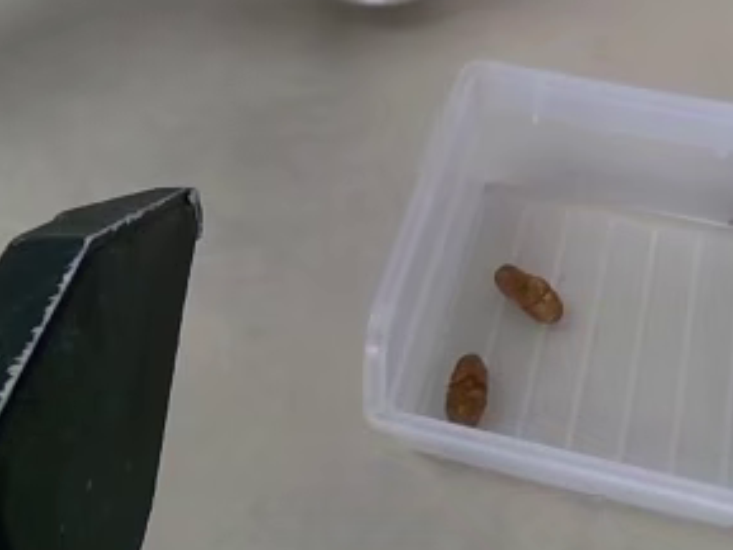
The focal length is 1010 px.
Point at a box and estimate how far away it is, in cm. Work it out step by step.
Position in the image: (607, 297)
Opposite edges: (570, 489), (639, 89)
Apparent size = sqrt((639 - 570)^2 + (489 - 89)^2) = 406 px
Real size ≈ 10.9 cm
Distance from the camera = focal length * real size / apparent size = 1010 * 10.9 / 406 = 27.1 cm
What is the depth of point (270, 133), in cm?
32.4
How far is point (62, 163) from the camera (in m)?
0.316
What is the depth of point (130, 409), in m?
0.082
